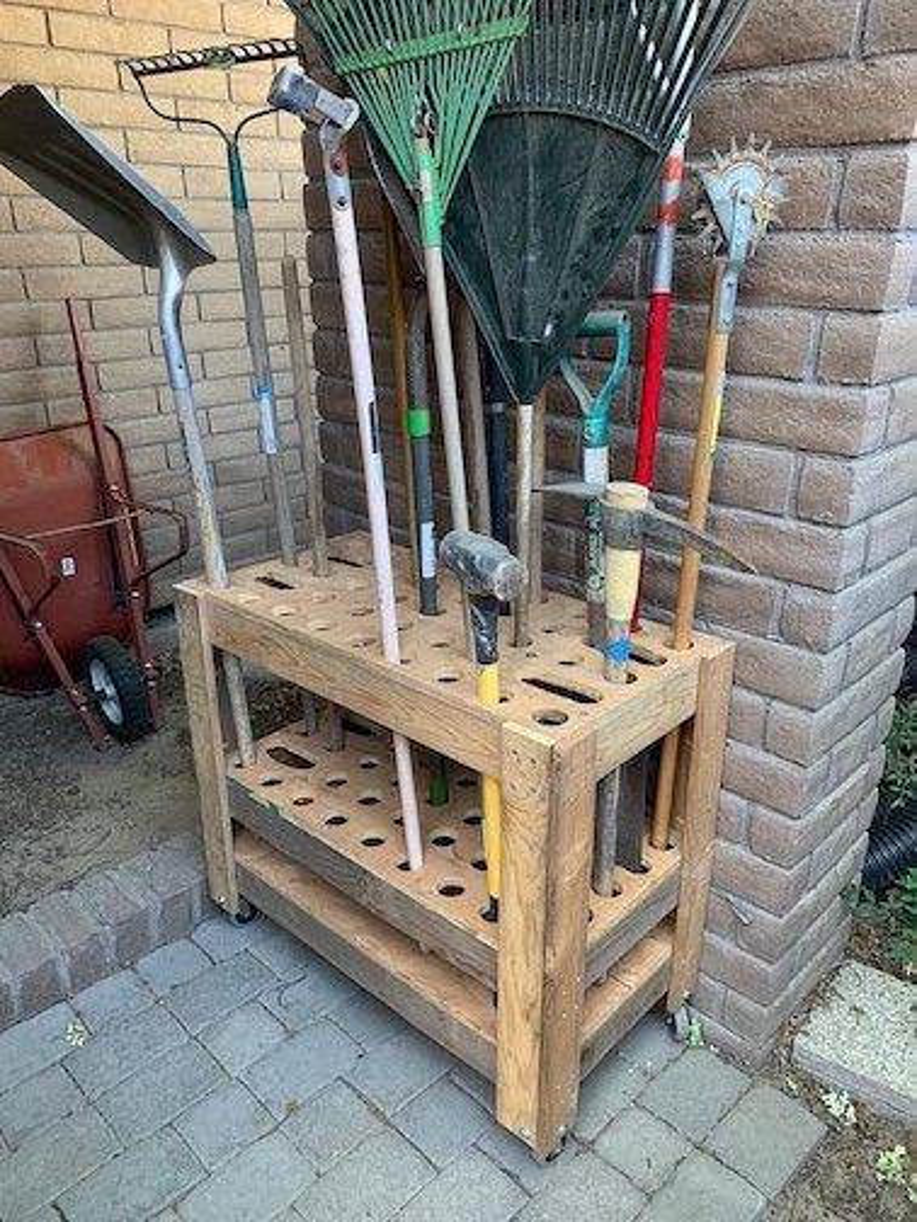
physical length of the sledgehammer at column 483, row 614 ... 0.59 metres
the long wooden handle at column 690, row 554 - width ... 0.03 metres
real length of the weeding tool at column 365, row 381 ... 1.24 metres
